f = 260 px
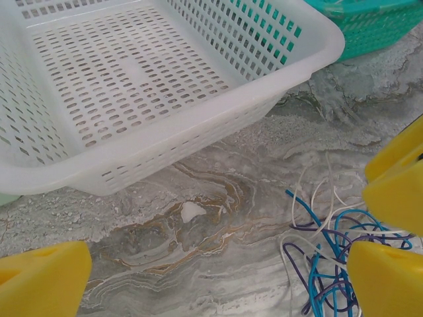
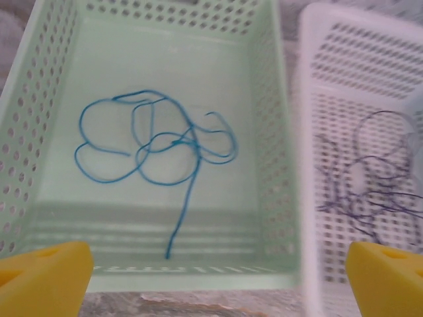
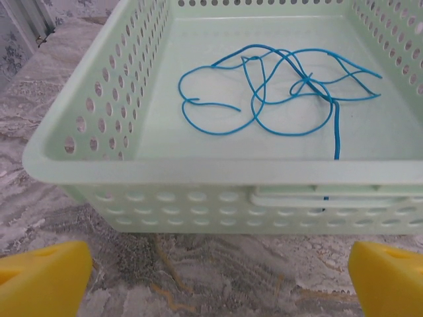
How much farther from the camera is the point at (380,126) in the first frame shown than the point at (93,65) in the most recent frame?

152 mm

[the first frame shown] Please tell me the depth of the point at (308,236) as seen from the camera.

224 mm

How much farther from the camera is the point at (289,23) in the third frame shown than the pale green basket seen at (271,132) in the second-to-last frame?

49 mm

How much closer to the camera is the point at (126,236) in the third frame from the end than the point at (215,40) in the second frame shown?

162 mm

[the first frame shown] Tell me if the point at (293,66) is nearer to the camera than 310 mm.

yep

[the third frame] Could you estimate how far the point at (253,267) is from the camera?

151 mm

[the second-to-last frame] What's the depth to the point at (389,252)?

80 mm

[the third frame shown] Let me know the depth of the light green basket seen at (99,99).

151 mm

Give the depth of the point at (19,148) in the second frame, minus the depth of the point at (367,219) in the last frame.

92 mm

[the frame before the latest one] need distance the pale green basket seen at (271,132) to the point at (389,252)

215 mm

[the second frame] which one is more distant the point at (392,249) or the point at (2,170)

the point at (2,170)

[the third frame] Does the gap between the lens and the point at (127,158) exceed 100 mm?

yep

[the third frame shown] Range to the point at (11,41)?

370 mm

